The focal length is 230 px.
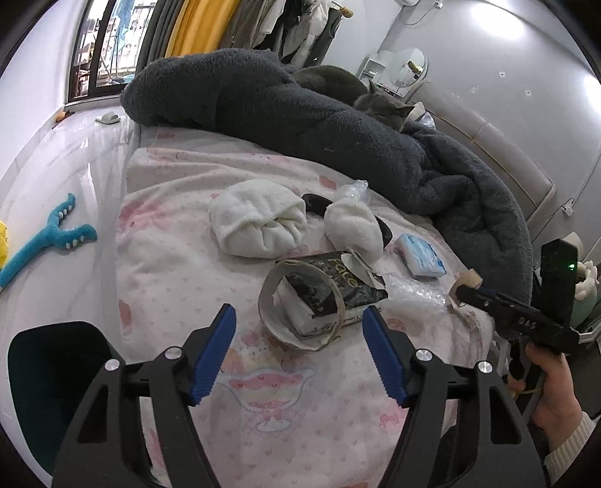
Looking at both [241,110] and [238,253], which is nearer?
[238,253]

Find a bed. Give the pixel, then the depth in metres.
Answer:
(165, 231), 0.159 metres

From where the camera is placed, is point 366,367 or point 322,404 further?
point 366,367

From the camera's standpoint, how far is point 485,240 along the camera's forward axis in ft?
1.045

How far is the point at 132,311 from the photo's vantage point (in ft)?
0.411

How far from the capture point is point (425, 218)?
0.412m

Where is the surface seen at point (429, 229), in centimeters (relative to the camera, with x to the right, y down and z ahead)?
(24.6, -3.6, 38.8)

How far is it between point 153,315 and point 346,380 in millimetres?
129

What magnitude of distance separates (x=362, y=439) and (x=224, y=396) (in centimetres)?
8.8

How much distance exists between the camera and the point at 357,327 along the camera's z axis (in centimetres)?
15.5

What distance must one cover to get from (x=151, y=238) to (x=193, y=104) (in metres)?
0.215

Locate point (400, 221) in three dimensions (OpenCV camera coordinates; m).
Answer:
(0.158, -0.044, 0.336)

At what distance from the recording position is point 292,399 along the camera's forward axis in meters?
0.111

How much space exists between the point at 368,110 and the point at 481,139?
1649 mm

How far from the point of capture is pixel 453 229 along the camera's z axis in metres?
0.375

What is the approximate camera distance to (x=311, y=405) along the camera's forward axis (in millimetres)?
111

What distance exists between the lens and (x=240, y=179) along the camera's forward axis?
0.222m

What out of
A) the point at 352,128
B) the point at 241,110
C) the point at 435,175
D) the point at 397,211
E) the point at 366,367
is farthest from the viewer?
the point at 435,175
